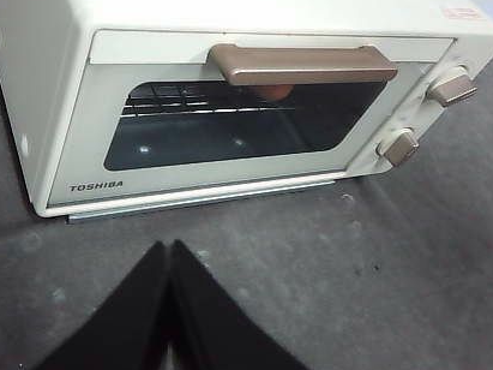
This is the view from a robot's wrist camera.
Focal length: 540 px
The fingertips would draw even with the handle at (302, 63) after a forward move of 22.3 centimeters.
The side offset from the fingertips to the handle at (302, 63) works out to 8.1 centimeters right.
